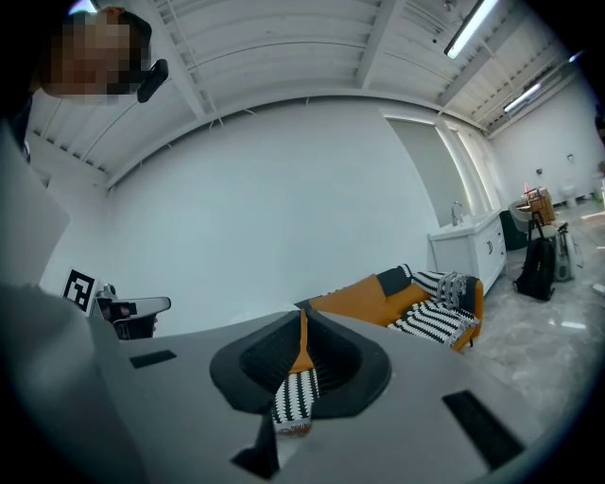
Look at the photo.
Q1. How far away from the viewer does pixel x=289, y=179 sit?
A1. Maybe 117.7 cm.

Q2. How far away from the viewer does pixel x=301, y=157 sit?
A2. 120.8 cm from the camera.

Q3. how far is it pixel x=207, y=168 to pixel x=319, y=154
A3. Around 110.3 cm.

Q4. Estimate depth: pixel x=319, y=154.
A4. That's 122.1 cm.

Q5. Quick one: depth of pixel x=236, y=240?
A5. Its depth is about 109.3 cm.

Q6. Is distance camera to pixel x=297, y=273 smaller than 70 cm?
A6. no

